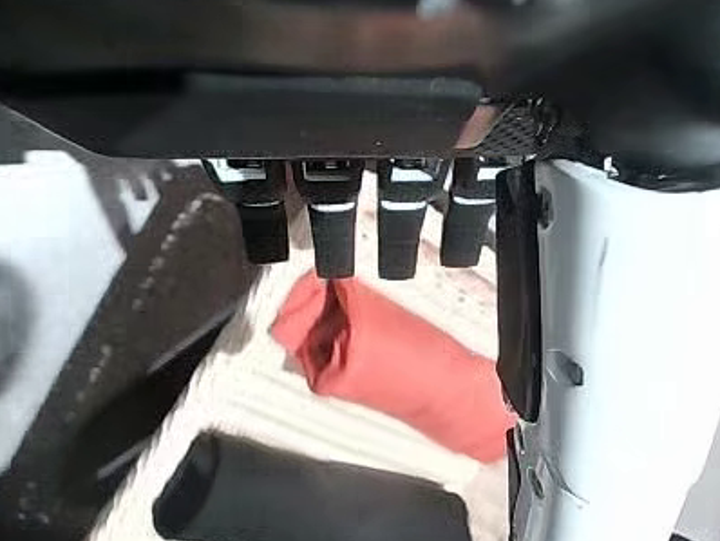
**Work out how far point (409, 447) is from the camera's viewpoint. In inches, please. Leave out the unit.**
17.4

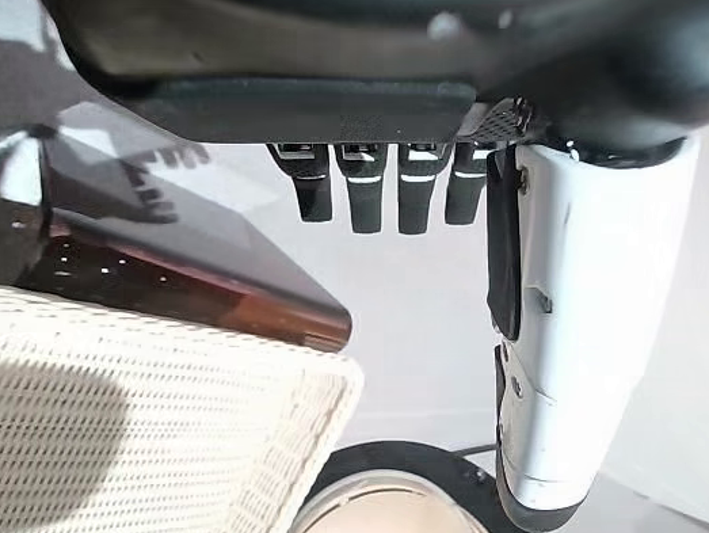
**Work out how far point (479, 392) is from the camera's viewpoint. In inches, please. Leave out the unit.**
60.9

